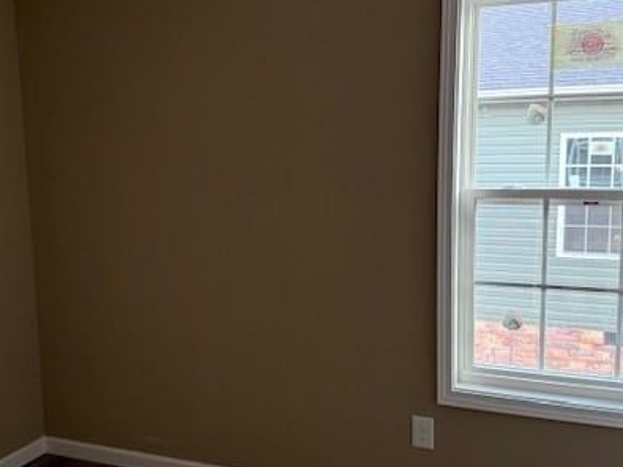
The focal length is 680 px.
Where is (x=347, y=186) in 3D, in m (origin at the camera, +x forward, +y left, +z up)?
(2.59, -0.14, 0.18)

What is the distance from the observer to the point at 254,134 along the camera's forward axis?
271 centimetres

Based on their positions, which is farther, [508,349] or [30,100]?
[30,100]

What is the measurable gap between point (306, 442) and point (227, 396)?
391mm

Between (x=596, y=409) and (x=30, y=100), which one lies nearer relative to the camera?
(x=596, y=409)

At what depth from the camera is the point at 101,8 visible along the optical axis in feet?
9.50

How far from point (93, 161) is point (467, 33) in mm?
1663

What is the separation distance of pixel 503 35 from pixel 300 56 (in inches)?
29.0

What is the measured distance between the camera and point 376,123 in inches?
99.2

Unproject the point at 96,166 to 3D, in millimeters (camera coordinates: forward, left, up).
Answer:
(3004, 948, 296)

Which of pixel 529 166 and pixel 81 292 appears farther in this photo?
pixel 81 292

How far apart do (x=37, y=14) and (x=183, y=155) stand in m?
0.95

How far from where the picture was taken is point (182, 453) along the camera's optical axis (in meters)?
3.03

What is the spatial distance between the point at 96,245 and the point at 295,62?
123 centimetres

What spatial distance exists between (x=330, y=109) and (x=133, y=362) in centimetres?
145

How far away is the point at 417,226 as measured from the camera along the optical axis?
8.24ft

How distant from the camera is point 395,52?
247 centimetres

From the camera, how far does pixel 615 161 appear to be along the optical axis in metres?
2.31

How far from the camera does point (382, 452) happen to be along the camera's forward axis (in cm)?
267

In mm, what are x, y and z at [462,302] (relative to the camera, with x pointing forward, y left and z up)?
(2556, -562, -256)

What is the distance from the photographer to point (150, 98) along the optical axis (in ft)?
9.39
